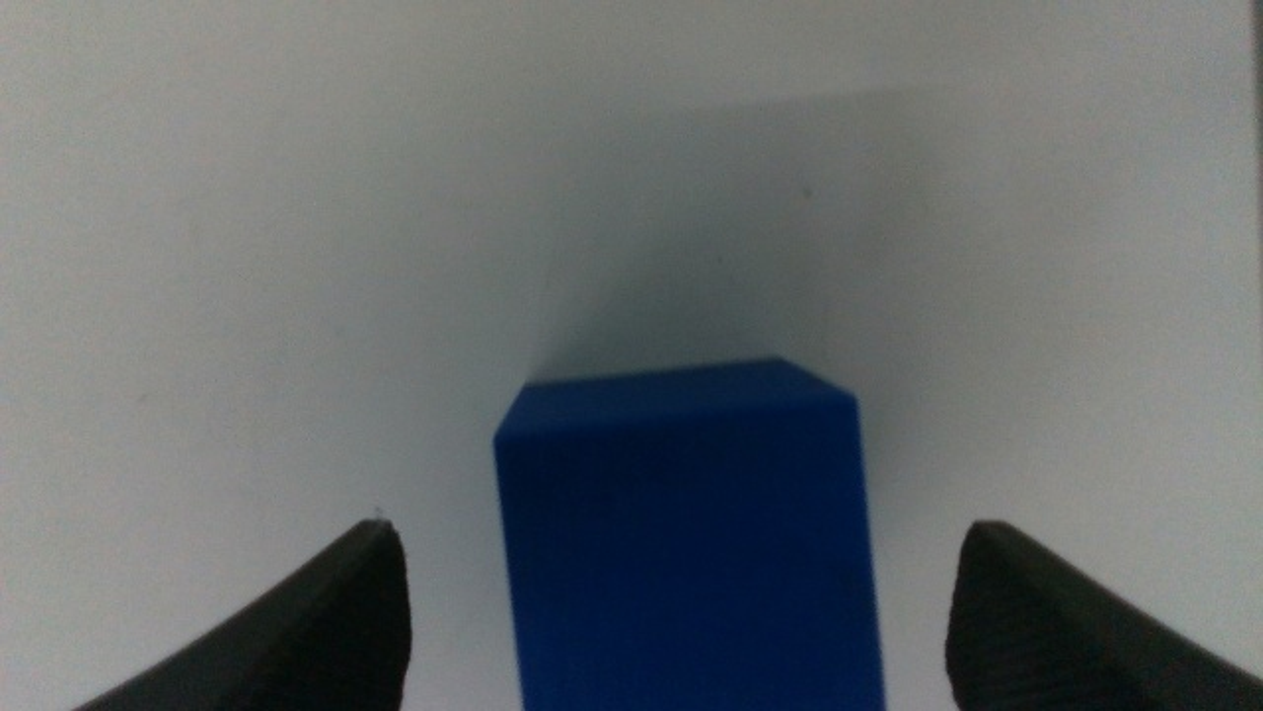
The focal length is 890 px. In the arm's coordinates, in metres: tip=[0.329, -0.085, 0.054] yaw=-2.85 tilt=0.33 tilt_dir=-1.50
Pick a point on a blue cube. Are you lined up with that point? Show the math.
Blue cube: pixel (681, 532)
Where the gripper would land: (673, 600)
Gap right in the image ≈ 0.000 m
Gap up in the image ≈ 0.011 m
Image right, in the arm's axes = (cos(yaw), sin(yaw)) = (cos(-2.85), sin(-2.85)) = (-0.958, -0.287)
Image up, in the arm's axes = (-sin(yaw), cos(yaw)) = (0.287, -0.958)
Move = gap right · image right + gap up · image up = 0.000 · (-0.958, -0.287) + 0.011 · (0.287, -0.958) = (0.003, -0.011) m
Goal = tip + move = (0.329, -0.085) + (0.003, -0.011) = (0.332, -0.096) m
Length of the move = √(0.003² + (-0.011)²) = 0.011 m
Lined up (within 0.02 m)? 0.011 < 0.02, so yes
